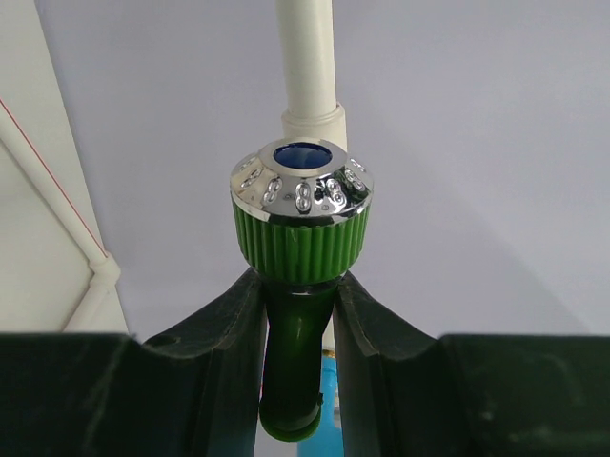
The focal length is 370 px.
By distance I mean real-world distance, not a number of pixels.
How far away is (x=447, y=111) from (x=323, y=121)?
0.37m

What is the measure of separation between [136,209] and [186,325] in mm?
558

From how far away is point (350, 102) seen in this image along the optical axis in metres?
0.50

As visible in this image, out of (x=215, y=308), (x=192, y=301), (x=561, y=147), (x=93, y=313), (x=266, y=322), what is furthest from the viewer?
(x=192, y=301)

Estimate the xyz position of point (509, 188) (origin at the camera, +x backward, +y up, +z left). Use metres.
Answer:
(-0.521, 0.056, -0.285)

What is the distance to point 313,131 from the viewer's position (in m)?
0.19

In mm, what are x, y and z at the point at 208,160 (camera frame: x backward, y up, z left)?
(-547, 99, 144)

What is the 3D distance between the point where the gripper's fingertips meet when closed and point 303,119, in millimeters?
84

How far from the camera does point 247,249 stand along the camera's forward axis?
10.6cm

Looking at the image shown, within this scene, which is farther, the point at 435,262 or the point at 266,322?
the point at 435,262

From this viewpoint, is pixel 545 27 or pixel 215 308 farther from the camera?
pixel 545 27

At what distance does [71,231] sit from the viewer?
528mm

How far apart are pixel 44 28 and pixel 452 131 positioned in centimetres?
57.0

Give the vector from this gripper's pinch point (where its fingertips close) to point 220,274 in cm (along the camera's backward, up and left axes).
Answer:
(-46.5, -5.9, 13.8)

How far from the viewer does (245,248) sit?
0.348ft

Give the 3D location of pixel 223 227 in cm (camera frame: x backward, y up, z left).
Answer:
(-58.3, 0.1, 13.0)

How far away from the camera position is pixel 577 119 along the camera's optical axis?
48.2 cm

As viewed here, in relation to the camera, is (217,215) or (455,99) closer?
(455,99)

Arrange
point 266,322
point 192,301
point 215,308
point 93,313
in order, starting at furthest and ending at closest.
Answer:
point 192,301, point 93,313, point 266,322, point 215,308

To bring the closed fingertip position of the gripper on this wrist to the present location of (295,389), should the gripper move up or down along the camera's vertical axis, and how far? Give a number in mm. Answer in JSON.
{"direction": "down", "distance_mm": 34}

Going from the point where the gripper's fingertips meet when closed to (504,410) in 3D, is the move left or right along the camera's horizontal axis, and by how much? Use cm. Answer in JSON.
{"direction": "right", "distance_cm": 1.9}

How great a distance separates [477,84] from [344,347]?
0.49 m

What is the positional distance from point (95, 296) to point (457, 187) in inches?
21.58

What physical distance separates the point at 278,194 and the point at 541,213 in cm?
55.4

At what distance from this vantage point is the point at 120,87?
0.52m

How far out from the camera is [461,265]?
22.39 inches

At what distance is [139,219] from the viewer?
0.59 meters
